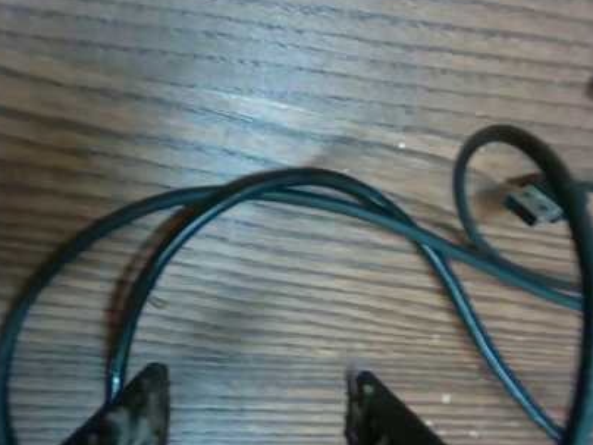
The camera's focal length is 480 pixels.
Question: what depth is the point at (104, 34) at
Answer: The scene depth at the point at (104, 34) is 11.5 cm.

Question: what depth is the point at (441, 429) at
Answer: The scene depth at the point at (441, 429) is 16.6 cm.

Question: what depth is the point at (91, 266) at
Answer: The scene depth at the point at (91, 266) is 12.1 cm.

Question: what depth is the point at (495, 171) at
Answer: The scene depth at the point at (495, 171) is 15.8 cm.

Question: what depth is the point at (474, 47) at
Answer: The scene depth at the point at (474, 47) is 15.0 cm.

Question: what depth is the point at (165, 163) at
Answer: The scene depth at the point at (165, 163) is 12.4 cm.

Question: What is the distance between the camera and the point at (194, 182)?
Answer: In camera coordinates, the point at (194, 182) has a depth of 12.7 cm.

